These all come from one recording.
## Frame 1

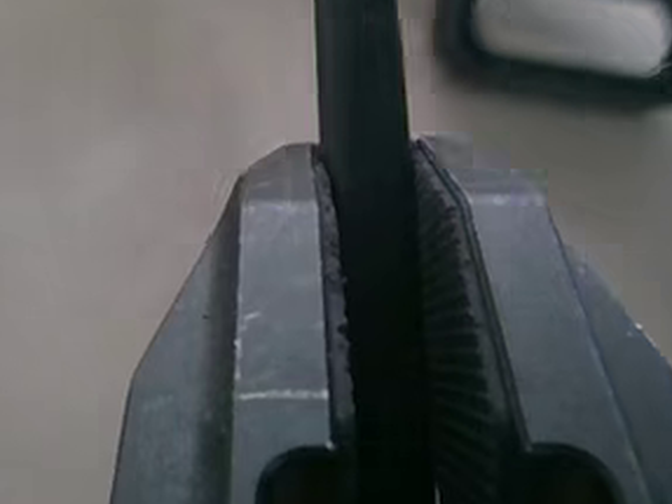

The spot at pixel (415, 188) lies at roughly 0.088 m from the camera.
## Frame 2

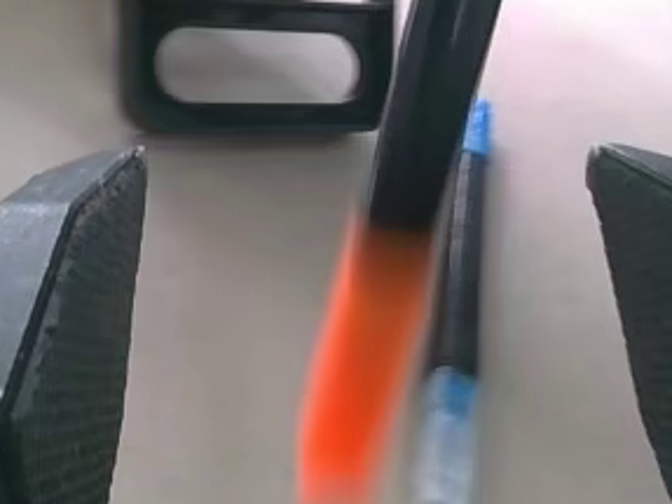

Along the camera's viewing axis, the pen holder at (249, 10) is 0.241 m out.
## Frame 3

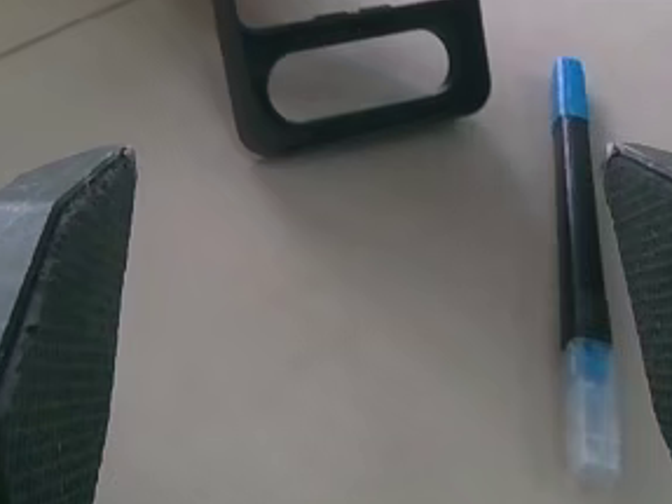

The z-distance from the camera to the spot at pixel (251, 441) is 0.200 m.
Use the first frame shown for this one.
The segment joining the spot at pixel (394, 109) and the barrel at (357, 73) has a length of 0.005 m.
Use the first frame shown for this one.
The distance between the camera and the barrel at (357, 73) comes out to 0.092 m.
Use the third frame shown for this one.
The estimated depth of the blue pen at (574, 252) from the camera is 0.251 m.
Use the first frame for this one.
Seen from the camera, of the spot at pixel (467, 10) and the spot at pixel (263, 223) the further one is the spot at pixel (467, 10).
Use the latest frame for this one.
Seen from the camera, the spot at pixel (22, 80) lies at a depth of 0.261 m.
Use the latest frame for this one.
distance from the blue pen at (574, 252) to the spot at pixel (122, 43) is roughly 0.148 m
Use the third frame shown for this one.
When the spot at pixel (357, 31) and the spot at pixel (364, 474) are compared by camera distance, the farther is the spot at pixel (357, 31).
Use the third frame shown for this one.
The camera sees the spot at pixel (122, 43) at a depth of 0.280 m.
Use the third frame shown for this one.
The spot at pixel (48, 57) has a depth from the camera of 0.270 m.
